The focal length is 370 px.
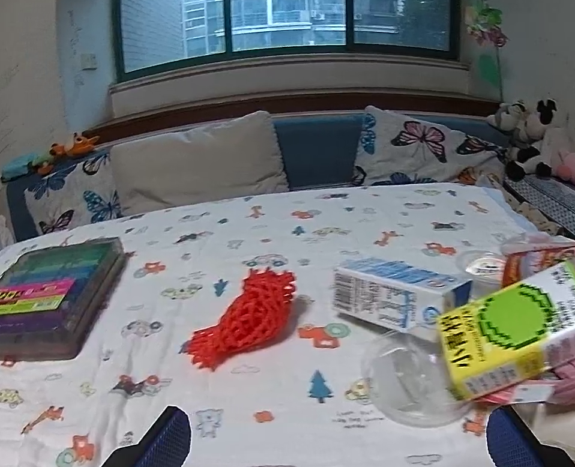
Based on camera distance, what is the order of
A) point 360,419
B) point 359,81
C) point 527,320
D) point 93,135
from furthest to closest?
point 359,81 > point 93,135 > point 360,419 > point 527,320

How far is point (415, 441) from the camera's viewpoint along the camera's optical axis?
206 millimetres

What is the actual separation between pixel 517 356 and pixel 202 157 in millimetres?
1161

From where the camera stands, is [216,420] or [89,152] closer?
[216,420]

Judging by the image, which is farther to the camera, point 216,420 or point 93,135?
point 93,135

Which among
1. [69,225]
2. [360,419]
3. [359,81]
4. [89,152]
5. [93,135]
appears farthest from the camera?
[359,81]

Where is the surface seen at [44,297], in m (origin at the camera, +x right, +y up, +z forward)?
(-0.279, -0.056, 0.352)

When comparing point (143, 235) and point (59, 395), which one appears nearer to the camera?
point (59, 395)

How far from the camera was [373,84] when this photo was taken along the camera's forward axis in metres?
1.926

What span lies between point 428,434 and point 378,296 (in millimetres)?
118

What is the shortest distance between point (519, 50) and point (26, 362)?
200.6 cm

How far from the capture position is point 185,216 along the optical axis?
62.1 cm

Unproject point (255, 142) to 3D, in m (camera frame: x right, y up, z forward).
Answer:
(-0.113, 0.312, 1.239)

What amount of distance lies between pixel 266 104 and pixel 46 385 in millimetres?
1472

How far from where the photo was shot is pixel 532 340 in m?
0.168

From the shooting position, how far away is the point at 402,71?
190.3 cm

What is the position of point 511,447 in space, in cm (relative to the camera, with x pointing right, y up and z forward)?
(6.1, -5.7, 7.5)

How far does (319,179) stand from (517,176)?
0.782 m

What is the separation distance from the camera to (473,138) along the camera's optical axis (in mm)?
1284

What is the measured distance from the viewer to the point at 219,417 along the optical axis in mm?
243

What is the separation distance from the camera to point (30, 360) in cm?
31.9

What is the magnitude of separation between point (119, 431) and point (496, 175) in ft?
4.730

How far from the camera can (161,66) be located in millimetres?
1922
